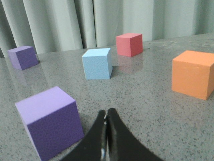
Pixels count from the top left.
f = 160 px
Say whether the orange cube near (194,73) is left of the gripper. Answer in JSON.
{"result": false}
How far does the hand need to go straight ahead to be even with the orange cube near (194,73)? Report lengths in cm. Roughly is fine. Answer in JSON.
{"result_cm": 16}
